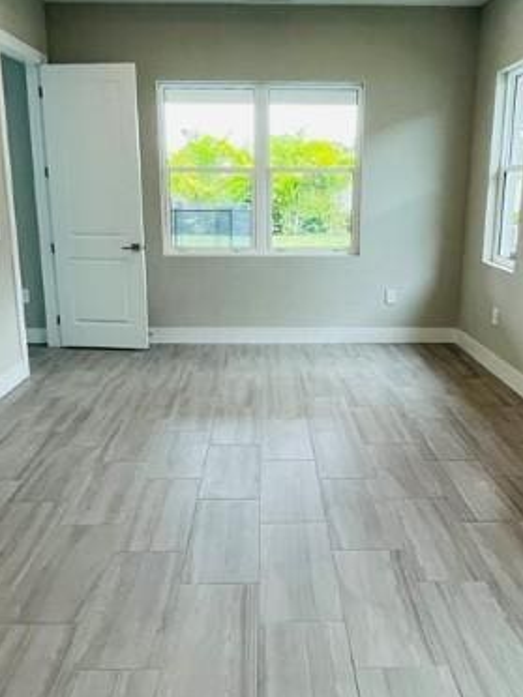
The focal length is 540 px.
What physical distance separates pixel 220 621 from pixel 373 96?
396cm

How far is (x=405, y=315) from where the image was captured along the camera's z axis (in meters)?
4.72

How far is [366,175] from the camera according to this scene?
4.39 m

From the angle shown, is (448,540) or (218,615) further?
(448,540)

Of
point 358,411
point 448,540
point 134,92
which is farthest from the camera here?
point 134,92

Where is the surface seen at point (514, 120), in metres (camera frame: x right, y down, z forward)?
(1.88, -1.70, 3.81)

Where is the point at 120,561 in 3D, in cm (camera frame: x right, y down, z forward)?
(-50, 76, 205)

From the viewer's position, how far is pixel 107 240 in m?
4.37

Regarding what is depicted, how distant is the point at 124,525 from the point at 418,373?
2522 millimetres

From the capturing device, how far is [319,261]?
4.60 metres

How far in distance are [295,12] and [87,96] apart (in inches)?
69.0

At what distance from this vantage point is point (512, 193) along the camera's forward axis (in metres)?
3.89

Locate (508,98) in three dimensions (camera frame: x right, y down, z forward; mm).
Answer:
(1843, -1871, 3808)

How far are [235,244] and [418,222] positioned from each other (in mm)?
1593

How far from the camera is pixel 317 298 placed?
4680 mm

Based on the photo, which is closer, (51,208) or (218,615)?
(218,615)

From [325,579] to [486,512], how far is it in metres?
0.82

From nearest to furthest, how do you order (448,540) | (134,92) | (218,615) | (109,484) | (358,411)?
(218,615) → (448,540) → (109,484) → (358,411) → (134,92)

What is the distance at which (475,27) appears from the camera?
410 centimetres

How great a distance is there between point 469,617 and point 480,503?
71cm

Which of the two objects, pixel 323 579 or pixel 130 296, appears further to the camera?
pixel 130 296

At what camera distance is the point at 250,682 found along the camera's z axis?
1540mm

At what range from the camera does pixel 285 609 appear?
1793mm
